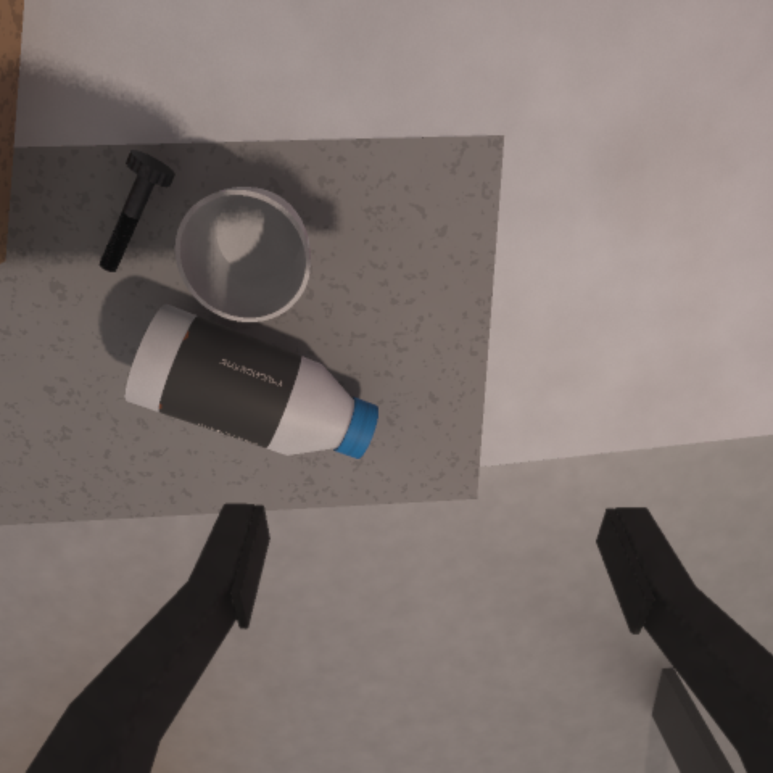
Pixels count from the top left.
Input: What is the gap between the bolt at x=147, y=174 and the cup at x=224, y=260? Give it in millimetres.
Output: 20 millimetres
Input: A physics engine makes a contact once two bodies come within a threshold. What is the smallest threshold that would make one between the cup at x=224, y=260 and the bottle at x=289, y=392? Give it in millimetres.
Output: 18 millimetres
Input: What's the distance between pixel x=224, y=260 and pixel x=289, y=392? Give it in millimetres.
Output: 70 millimetres
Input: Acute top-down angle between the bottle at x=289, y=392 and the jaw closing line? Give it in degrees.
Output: 25°
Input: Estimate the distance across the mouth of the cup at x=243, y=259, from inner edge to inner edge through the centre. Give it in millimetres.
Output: 49 millimetres
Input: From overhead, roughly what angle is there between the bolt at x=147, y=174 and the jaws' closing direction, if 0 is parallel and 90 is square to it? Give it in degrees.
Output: 56°
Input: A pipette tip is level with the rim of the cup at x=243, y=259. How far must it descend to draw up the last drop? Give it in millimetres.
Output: 42 millimetres
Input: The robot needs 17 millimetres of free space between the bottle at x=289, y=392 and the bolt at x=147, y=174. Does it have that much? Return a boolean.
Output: True
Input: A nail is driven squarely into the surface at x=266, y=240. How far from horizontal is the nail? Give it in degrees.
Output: 90°
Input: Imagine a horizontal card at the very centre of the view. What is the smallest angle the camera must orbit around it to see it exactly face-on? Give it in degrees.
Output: 28°
